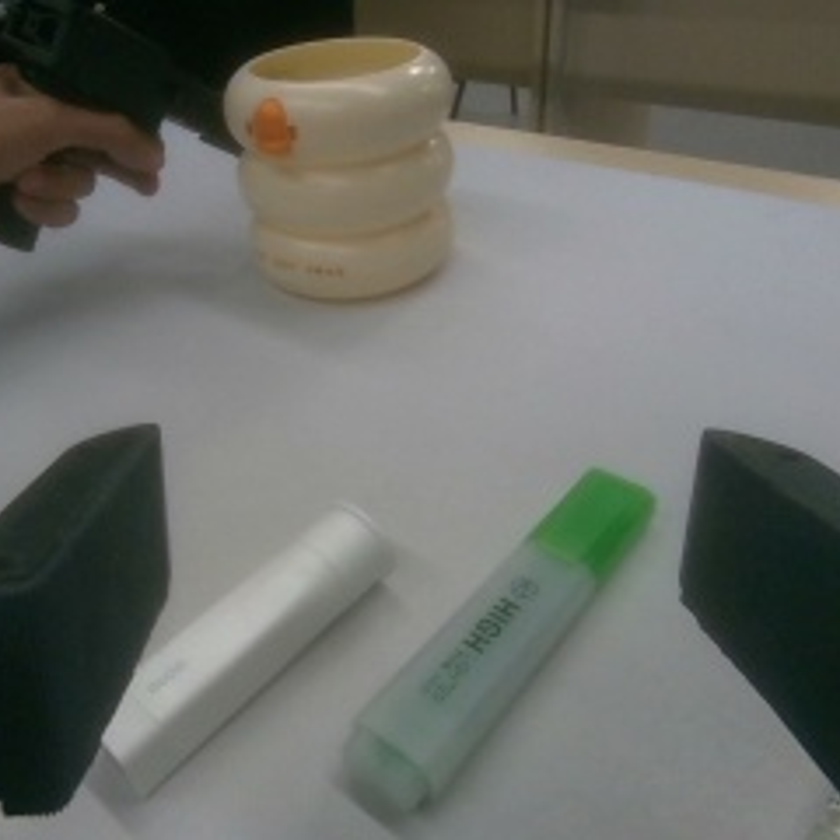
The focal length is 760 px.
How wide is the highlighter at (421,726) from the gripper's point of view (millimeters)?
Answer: 23 mm
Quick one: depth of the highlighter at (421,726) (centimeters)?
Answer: 17.4 cm
